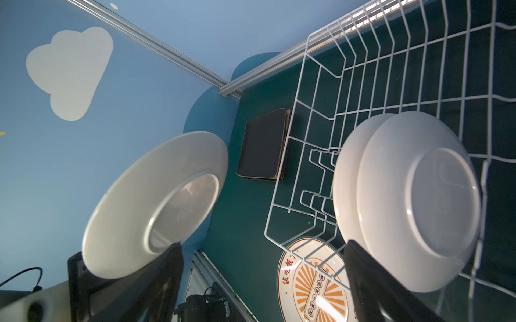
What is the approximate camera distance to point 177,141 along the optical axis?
0.193 m

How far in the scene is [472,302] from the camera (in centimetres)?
22.6

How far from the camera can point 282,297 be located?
0.419 metres

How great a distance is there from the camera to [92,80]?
2.006 feet

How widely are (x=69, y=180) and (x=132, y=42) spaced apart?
0.499 meters

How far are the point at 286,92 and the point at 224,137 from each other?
16.33 inches

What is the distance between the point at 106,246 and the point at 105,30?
76.2cm

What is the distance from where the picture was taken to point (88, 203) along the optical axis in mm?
605

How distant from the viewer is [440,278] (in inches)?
7.80

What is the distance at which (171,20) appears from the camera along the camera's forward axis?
1.952ft

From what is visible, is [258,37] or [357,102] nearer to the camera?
[357,102]

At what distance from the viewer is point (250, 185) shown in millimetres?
645

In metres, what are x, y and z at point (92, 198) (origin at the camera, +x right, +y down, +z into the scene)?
(-0.568, 0.165, 0.611)

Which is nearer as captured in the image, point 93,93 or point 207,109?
point 93,93

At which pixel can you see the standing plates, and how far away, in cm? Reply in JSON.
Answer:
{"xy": [413, 200], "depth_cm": 18.6}

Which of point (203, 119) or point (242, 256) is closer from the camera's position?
point (242, 256)

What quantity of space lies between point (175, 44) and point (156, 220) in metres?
0.725

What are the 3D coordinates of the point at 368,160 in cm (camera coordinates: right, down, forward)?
(11.9, 1.4, 19.8)
